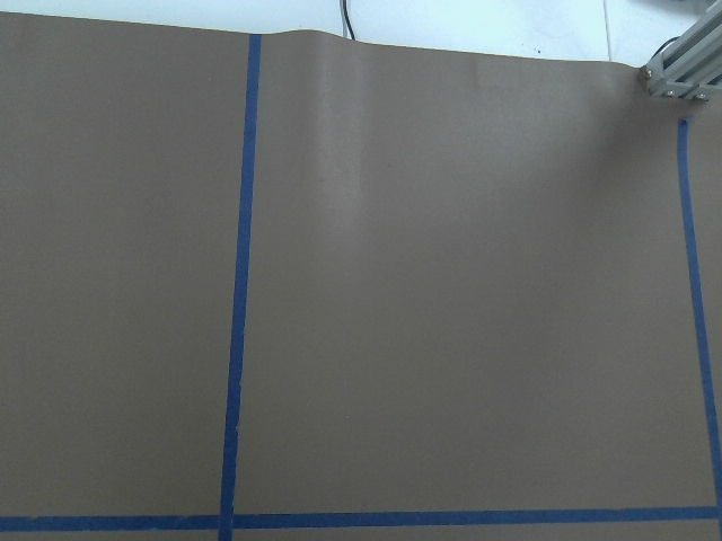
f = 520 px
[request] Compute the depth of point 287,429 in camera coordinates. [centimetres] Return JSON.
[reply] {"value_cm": 39.9}
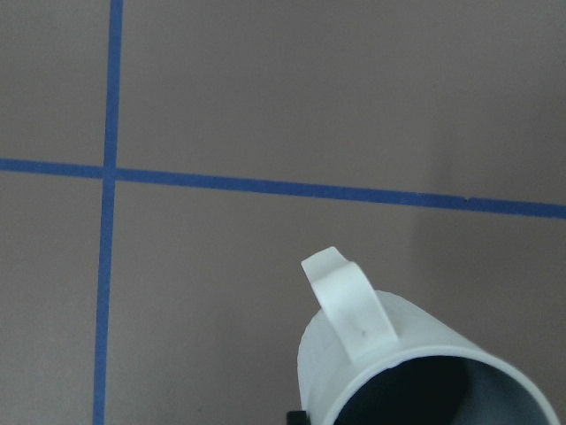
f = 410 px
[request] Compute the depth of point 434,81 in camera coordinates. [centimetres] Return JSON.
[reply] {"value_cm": 29.2}
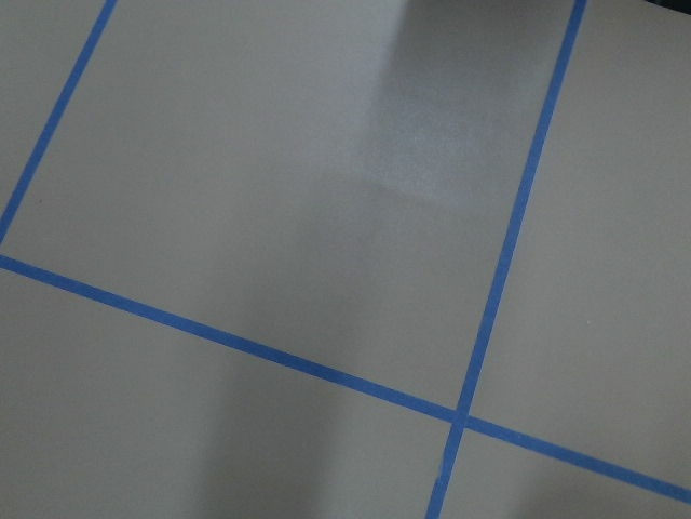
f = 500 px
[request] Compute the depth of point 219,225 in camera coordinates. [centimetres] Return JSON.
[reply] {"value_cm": 41.2}
